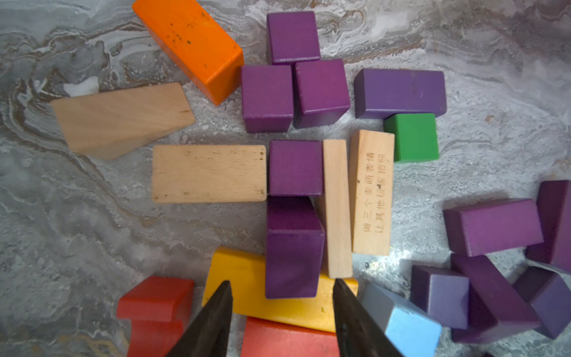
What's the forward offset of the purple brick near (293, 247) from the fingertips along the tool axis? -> 1.3 centimeters
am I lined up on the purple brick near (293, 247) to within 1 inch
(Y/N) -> Y
